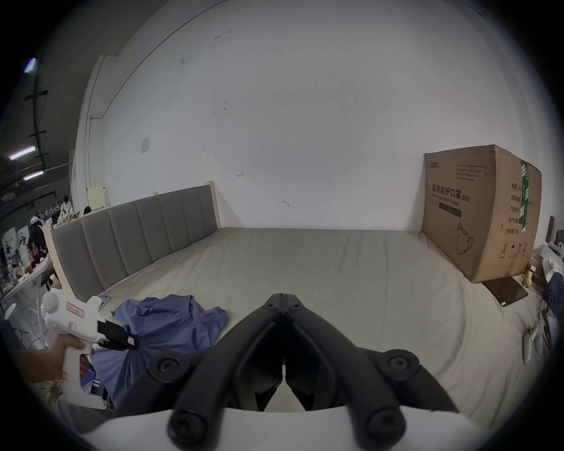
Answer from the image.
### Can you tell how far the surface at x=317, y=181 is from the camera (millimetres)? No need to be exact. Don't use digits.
nine hundred ninety-nine millimetres

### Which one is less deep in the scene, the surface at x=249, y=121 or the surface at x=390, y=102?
the surface at x=390, y=102

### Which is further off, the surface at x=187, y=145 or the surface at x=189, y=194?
the surface at x=187, y=145

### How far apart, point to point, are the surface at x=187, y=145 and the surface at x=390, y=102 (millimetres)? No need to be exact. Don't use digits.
one thousand five hundred eighty-five millimetres

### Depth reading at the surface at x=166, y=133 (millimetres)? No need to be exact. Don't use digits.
one thousand two hundred sixty millimetres

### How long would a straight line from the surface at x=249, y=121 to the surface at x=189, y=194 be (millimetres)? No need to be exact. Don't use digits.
six hundred fifty millimetres

